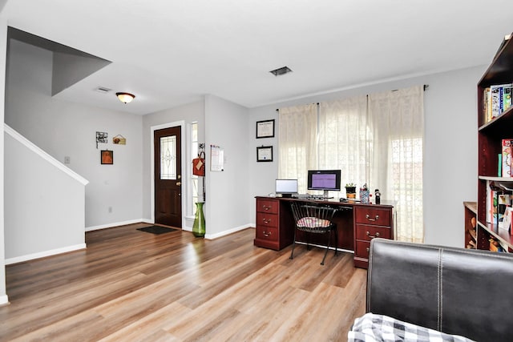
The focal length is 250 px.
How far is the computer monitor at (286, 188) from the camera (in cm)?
394.3
